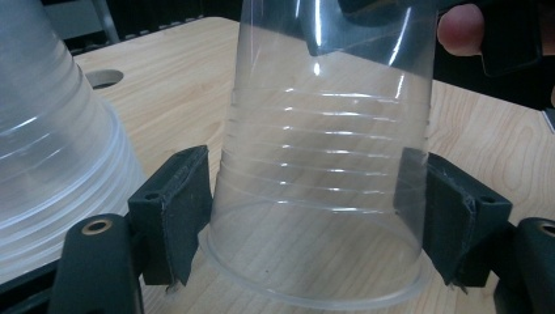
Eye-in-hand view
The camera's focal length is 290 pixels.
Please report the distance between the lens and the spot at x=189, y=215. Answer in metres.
Approximately 0.081 metres.
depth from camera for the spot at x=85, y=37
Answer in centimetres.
It's about 147.9 centimetres away.
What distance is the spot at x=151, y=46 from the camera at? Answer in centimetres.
Roughly 39.2 centimetres from the viewpoint.
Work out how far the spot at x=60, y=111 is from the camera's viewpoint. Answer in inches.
Approximately 3.0 inches.
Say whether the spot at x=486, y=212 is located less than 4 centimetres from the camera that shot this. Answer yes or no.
No
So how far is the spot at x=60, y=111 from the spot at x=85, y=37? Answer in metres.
Looks like 1.803 metres.
